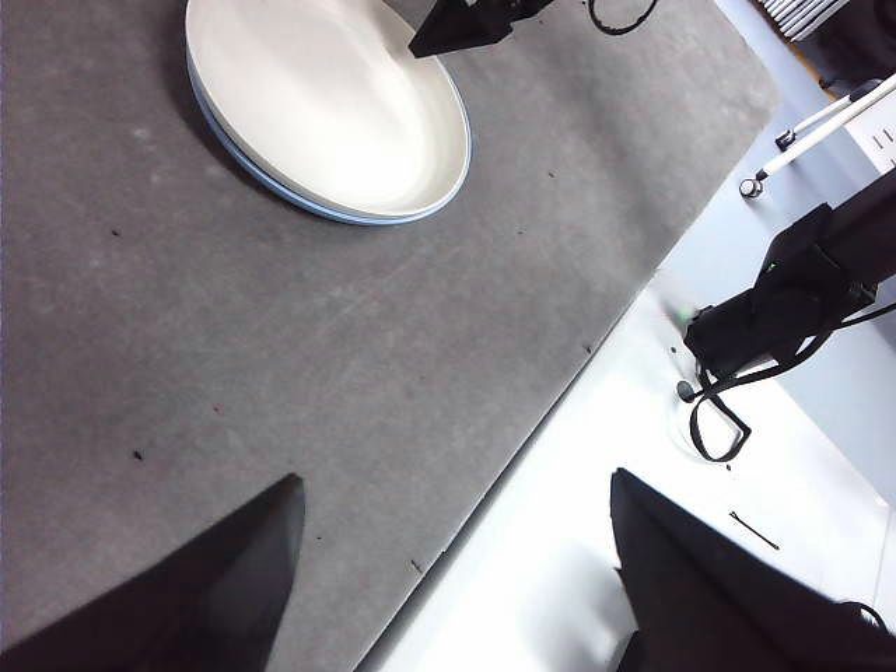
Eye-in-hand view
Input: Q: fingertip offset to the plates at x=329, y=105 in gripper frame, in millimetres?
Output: 92 millimetres to the left; 66 millimetres up; 372 millimetres forward.
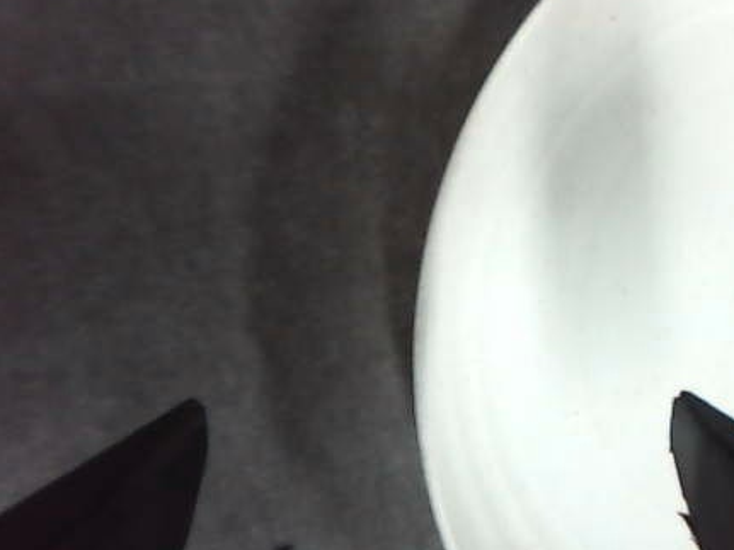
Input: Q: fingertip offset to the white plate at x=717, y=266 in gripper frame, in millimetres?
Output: 63 millimetres to the right; 0 millimetres up; 61 millimetres forward.
